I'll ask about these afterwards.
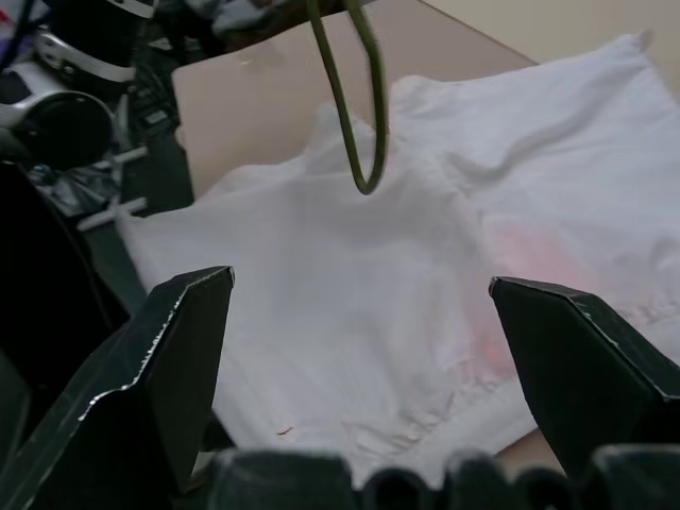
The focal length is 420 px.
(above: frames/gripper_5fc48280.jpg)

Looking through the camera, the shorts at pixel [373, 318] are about 26.7 cm away.
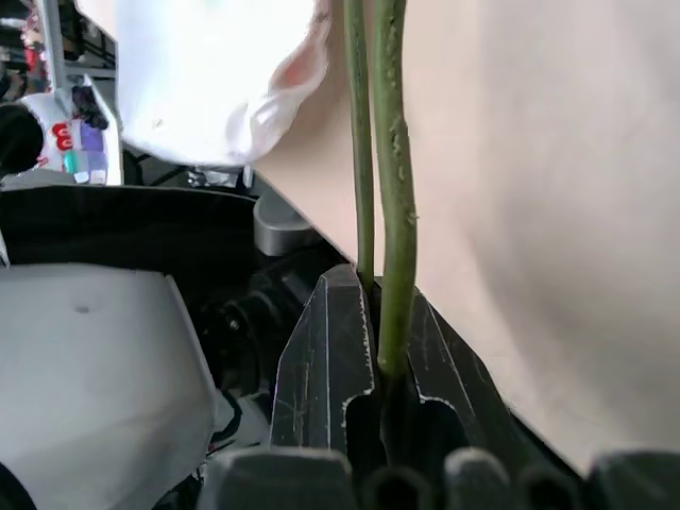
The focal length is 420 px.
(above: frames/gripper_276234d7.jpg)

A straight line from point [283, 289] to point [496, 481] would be 30.6 cm long.
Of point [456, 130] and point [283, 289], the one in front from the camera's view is point [456, 130].
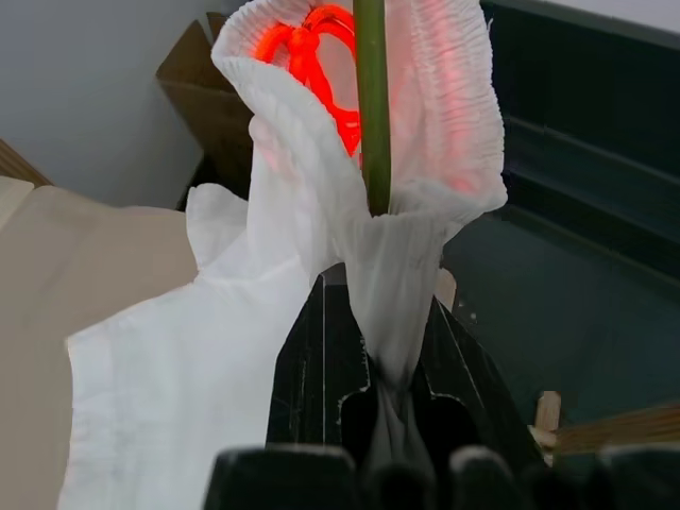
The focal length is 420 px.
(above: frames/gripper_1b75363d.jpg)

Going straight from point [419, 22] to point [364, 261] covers 6.7 cm.
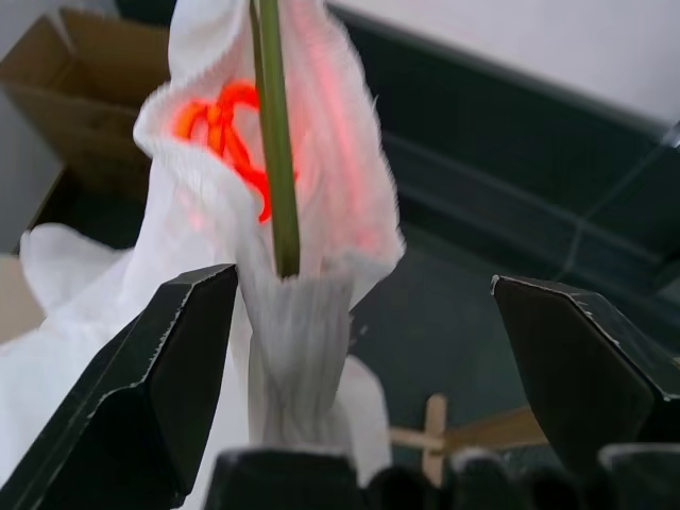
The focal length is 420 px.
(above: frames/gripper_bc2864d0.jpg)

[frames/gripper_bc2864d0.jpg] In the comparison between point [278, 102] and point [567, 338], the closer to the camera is point [567, 338].
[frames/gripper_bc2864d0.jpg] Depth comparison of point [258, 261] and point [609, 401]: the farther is point [258, 261].
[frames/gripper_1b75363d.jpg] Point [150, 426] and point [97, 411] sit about 4.5 cm from each other.
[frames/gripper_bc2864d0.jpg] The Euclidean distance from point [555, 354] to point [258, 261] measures 6.2 cm.
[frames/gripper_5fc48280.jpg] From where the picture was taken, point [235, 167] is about 42.9 cm away.
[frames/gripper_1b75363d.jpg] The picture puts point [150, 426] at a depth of 29.3 cm.
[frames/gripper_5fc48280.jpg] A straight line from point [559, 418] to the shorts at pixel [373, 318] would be 19.3 cm long.
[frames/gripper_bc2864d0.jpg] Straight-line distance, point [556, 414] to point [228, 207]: 8.0 cm.
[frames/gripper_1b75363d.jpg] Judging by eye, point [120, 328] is 33.2 cm from the camera.
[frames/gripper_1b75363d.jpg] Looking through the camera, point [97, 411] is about 30.3 cm away.
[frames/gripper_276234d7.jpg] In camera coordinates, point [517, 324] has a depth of 12.0 cm.
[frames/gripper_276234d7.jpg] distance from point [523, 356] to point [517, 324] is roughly 1.0 cm
